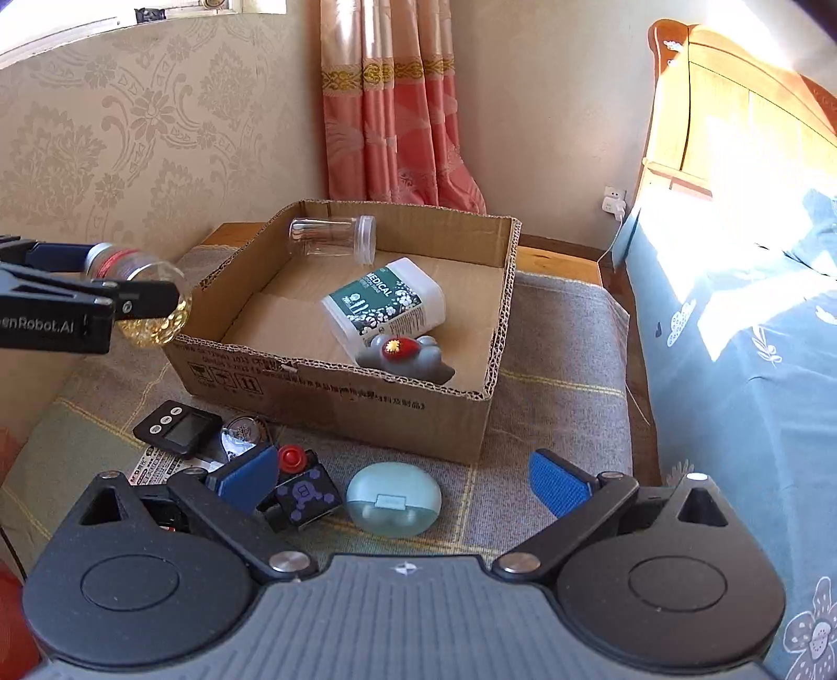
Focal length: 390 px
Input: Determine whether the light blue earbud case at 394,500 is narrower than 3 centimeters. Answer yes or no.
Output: No
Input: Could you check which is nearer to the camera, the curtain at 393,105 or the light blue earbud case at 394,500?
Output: It's the light blue earbud case.
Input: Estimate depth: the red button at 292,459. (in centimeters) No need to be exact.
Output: Estimated at 23 centimeters.
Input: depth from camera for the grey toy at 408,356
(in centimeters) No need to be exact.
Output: Around 23 centimeters.
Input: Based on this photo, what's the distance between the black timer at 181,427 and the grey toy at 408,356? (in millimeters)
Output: It's about 197 millimeters.
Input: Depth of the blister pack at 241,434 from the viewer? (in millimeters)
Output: It's roughly 271 millimeters from the lens.
